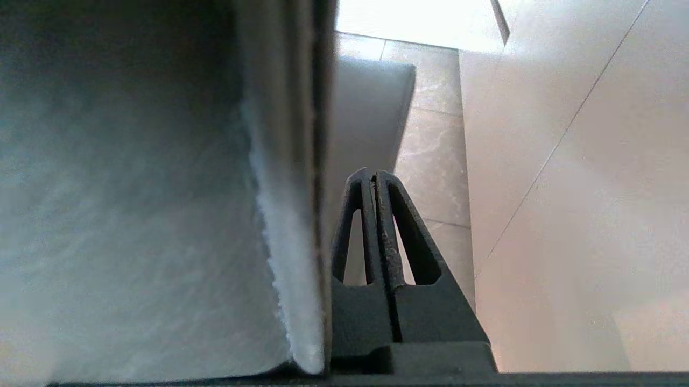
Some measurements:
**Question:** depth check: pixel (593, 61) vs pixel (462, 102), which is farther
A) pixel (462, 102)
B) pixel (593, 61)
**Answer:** A

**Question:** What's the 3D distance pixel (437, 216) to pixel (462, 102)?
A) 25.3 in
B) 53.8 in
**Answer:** A

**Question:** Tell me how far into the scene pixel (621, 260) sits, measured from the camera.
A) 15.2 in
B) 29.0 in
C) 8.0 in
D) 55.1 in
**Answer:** A

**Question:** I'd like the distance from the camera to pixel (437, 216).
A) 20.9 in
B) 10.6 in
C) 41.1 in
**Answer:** C

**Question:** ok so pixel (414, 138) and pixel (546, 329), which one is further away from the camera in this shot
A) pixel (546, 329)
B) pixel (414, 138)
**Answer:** B

